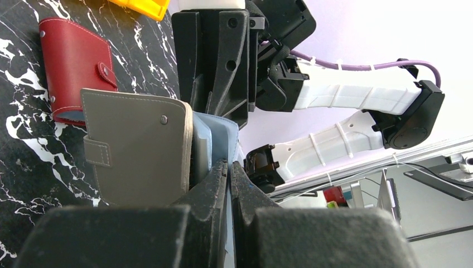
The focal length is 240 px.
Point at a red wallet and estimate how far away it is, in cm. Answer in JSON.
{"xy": [76, 50], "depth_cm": 24.8}
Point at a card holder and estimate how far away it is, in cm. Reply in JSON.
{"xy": [127, 161], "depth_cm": 16.9}
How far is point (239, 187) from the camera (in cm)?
9.7
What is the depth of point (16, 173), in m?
0.19
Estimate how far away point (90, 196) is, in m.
0.24
